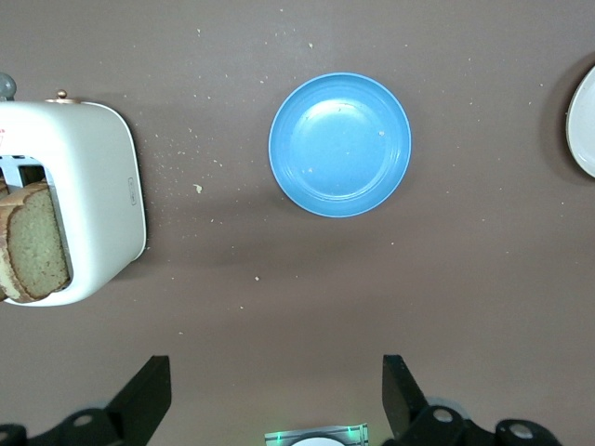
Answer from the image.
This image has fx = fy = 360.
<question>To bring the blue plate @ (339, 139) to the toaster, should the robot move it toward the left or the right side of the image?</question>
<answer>left</answer>
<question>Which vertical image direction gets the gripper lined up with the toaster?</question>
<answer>up</answer>
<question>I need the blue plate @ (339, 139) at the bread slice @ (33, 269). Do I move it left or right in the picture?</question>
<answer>left</answer>
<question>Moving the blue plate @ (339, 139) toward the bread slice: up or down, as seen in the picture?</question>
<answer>down</answer>
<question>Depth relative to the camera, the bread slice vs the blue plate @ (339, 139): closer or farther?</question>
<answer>closer</answer>
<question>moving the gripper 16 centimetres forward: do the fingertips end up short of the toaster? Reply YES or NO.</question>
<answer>YES</answer>
